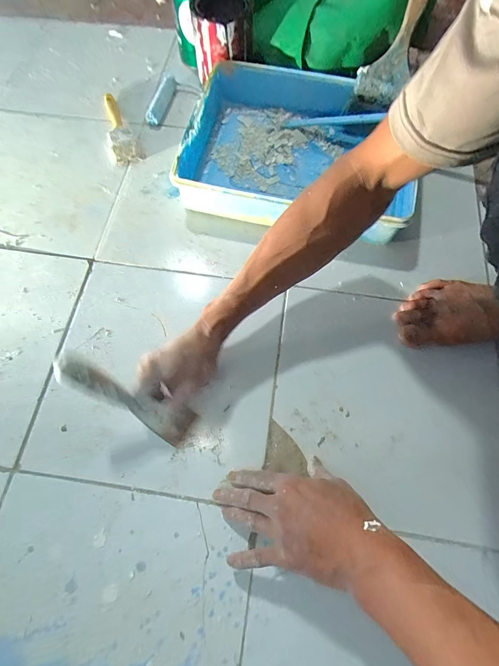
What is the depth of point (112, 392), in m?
0.34
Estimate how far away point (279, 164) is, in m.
0.48
